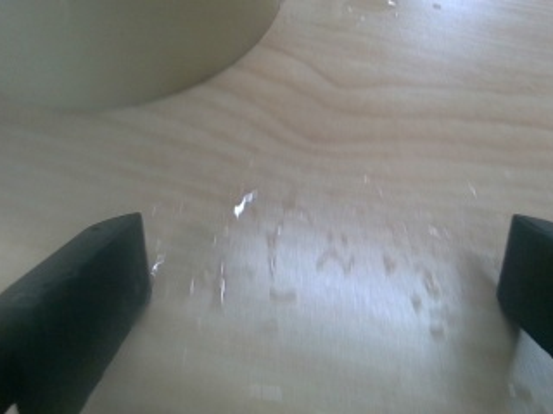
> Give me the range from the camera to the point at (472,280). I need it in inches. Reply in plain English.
Seen from the camera, the point at (472,280) lies at a depth of 4.0 inches.
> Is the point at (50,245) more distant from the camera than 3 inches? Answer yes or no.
Yes
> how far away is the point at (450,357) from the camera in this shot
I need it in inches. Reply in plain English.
The point at (450,357) sits 3.6 inches from the camera.
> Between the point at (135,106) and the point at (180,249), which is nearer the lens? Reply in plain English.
The nearer to the camera, of the point at (180,249) and the point at (135,106), is the point at (180,249).
